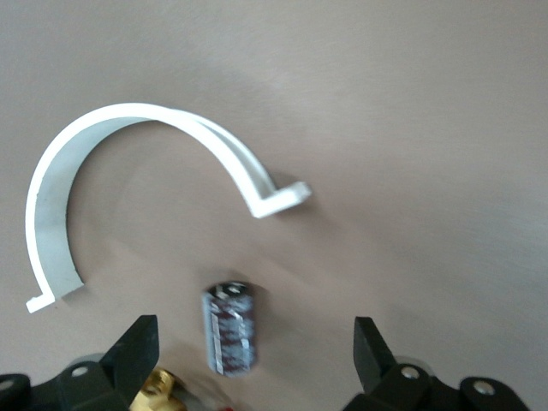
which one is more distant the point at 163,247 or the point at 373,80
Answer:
point at 163,247
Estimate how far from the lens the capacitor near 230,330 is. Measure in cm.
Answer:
18.7
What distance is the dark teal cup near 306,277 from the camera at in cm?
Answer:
dark teal cup not visible
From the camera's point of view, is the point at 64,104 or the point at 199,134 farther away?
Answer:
point at 64,104
